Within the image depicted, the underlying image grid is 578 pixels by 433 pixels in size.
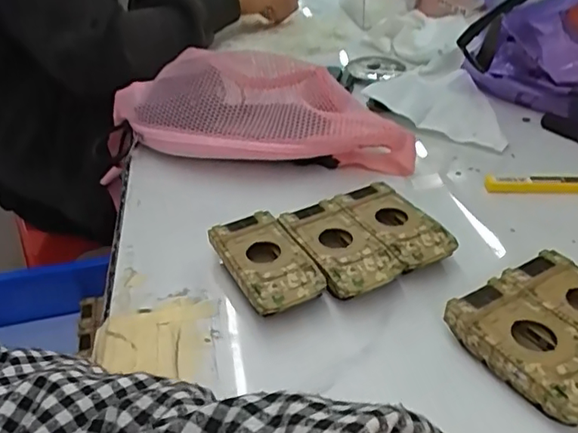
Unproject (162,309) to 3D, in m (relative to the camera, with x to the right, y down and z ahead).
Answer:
(-0.088, 0.064, 0.384)

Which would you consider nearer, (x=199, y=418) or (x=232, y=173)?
(x=199, y=418)

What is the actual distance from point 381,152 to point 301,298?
0.684ft

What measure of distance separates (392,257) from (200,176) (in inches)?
8.11

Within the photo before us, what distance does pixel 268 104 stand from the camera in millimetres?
546

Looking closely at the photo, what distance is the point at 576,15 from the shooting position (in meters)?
0.53

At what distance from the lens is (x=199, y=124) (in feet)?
1.75

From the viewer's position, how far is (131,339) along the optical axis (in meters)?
0.36

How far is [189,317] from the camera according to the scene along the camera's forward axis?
0.38 meters

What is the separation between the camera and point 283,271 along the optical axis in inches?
14.76

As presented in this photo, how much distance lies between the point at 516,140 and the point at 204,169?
0.30m

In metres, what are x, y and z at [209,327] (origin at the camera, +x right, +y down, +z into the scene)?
(-0.052, 0.073, 0.367)

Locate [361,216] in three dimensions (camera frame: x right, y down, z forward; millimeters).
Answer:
(55, 0, 428)

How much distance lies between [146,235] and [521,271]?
283 millimetres

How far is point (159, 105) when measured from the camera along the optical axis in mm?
539

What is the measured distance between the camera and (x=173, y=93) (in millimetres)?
551

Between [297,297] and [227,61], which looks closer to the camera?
[297,297]

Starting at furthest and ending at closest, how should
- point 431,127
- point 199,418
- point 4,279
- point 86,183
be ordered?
point 86,183, point 4,279, point 431,127, point 199,418

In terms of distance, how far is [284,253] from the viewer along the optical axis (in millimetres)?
389

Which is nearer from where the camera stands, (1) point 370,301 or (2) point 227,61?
(1) point 370,301

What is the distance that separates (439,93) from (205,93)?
26.1 cm

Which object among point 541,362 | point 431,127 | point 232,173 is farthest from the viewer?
point 431,127

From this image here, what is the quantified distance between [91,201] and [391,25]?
1.712 ft
